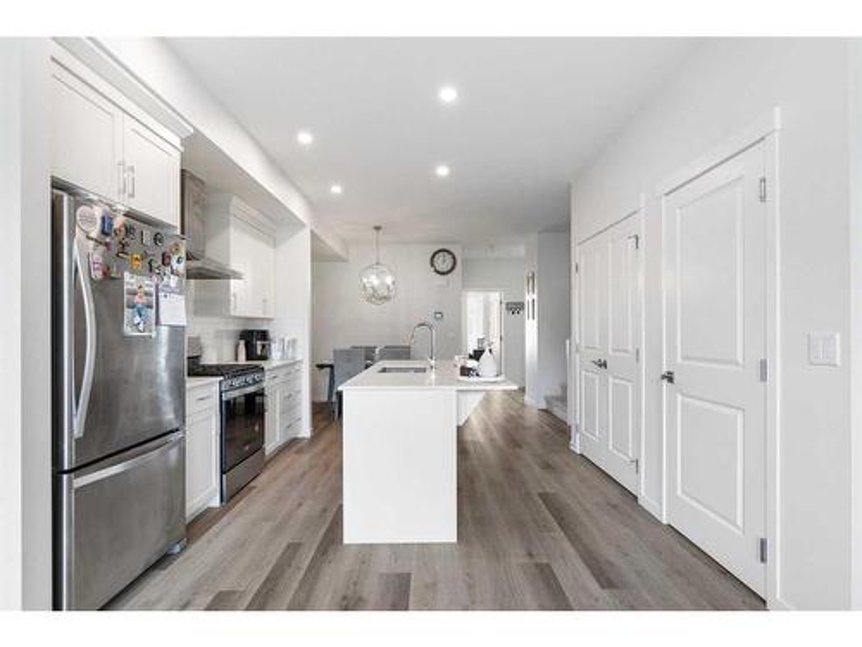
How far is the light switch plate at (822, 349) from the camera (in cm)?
165.6
